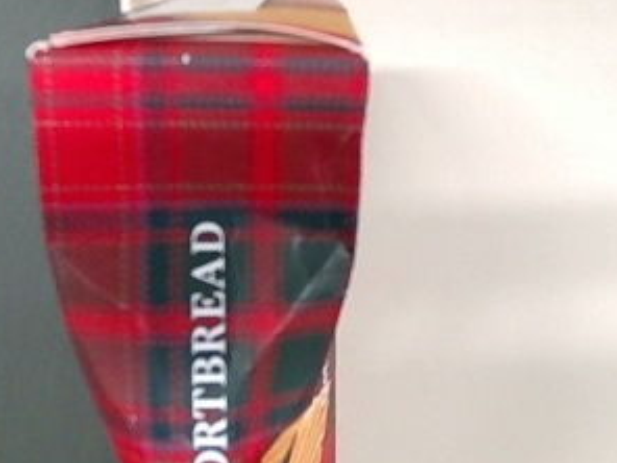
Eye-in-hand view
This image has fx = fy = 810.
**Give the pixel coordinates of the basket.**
I can't tell, because I don't see any basket.

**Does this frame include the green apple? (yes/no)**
no

